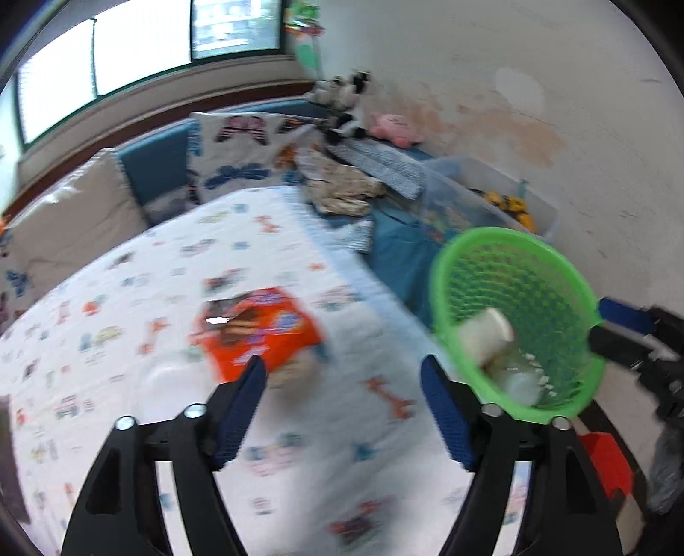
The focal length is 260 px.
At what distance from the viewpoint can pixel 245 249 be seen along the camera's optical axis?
33.1 centimetres

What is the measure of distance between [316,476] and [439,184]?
2.530 ft

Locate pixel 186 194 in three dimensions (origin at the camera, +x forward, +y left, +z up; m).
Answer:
(0.896, 0.638, 0.396)

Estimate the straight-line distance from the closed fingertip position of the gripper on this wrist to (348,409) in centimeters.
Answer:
10.0

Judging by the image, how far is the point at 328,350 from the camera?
24.3 centimetres

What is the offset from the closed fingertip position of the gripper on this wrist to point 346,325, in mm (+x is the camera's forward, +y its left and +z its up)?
(132, -5, 0)

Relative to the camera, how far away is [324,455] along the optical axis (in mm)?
179

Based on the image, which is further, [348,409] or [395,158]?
[395,158]

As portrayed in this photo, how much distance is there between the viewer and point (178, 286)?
0.282m

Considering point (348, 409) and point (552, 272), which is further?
point (552, 272)

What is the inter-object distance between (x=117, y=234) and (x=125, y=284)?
67.1 centimetres

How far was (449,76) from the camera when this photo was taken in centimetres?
69.0

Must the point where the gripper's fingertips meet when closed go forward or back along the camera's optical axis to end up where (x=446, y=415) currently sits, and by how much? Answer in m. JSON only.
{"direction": "back", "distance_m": 0.049}

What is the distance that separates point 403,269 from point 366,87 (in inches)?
33.25

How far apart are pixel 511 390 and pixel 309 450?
0.659ft

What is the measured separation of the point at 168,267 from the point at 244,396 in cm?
30.4

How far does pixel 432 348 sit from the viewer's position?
246mm

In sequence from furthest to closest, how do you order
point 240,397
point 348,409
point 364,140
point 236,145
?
point 364,140 > point 236,145 > point 348,409 > point 240,397

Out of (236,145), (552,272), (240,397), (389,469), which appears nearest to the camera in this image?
(240,397)

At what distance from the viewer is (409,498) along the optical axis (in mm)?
155

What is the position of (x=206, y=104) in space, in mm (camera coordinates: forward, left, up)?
(942, 674, 936)

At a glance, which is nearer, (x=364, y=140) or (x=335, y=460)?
(x=335, y=460)

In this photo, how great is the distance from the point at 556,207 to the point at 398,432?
34.95 inches

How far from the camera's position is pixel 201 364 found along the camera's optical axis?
0.221m

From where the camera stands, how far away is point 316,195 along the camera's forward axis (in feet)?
3.039

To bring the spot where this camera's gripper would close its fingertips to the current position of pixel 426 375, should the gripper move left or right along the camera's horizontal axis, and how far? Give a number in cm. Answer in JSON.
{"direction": "right", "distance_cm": 3.8}

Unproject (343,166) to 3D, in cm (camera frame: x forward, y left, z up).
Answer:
(95.1, -0.9, 48.7)
